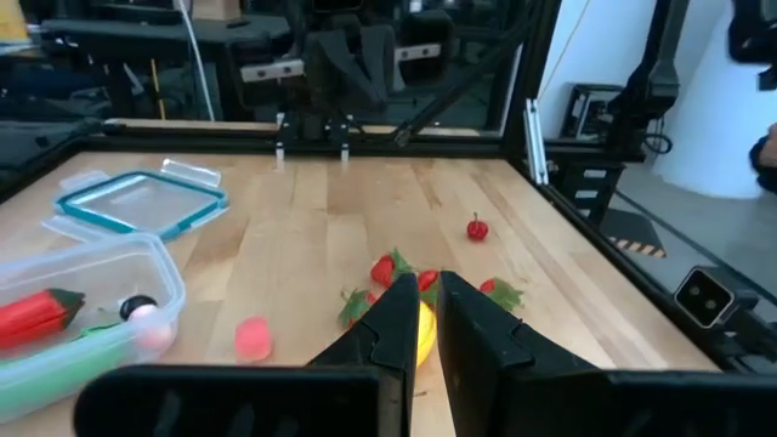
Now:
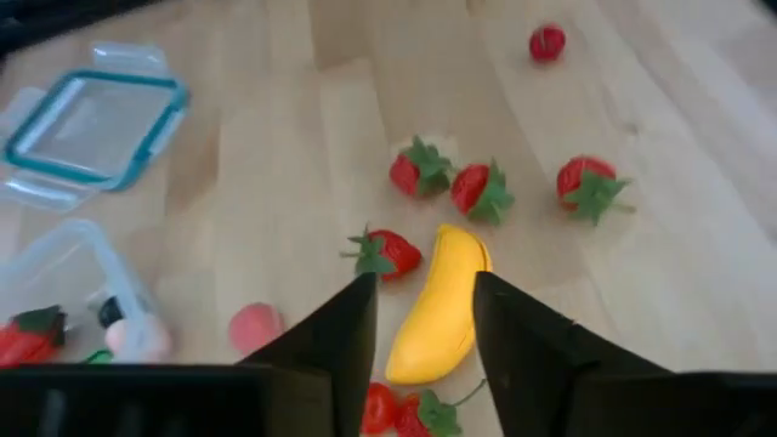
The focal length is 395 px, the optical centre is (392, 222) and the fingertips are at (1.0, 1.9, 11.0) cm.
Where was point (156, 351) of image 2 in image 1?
[168, 334]
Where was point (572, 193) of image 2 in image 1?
[489, 293]
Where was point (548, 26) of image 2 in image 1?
[479, 221]
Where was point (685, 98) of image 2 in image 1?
[554, 273]
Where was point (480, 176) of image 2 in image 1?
[434, 275]
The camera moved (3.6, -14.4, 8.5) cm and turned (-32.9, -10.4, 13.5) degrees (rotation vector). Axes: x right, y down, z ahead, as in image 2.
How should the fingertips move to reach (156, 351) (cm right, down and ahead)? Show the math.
In image 1: (168, 334)
Lens distortion: small
Corrected for the turn = (168, 334) rotated by (32.9, 10.4, -13.5) degrees = (262, 140)
Shift in y = 140 - 351 = -211 px
Pixels from centre = 140 - 222 = -82 px
Depth = (focal length * move down - pixels from centre * move ahead) / shift = (395 * (-14.4) - (-82) * 8.5) / (-211) = (-5688 - (-697)) / (-211) = -4991 / (-211) = 23.7 cm
Right of the camera: about -14.4 cm
Down from the camera: about 7.8 cm
From the fingertips = (right, down, depth) - fingertips = (-14.4, 7.8, 23.7) - (1.0, 1.9, 11.0) = (-15.4, 5.9, 12.7) cm
Between the fingers? no
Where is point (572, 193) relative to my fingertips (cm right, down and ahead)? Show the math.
In image 1: (489, 293)
Lens distortion: small
Corrected for the turn = (489, 293) rotated by (32.9, 10.4, -13.5) degrees = (570, 15)
Shift in y = 15 - 193 = -178 px
Pixels from centre = 15 - 222 = -207 px
Depth = (focal length * move down - pixels from centre * move ahead) / shift = (395 * (-14.4) - (-207) * 8.5) / (-178) = (-5688 - (-1759.5)) / (-178) = -3928.5 / (-178) = 22.1 cm
Right of the camera = (x - centre x) * depth / focal length = (572 - 392) * 22.1 / 395 = 10.1 cm
Down from the camera = (y - centre y) * depth / focal length = (193 - 222) * 22.1 / 395 = -1.6 cm
From the fingertips = (right, down, depth) - fingertips = (10.1, -1.6, 22.1) - (1.0, 1.9, 11.0) = (9.1, -3.5, 11.1) cm
Between the fingers? no
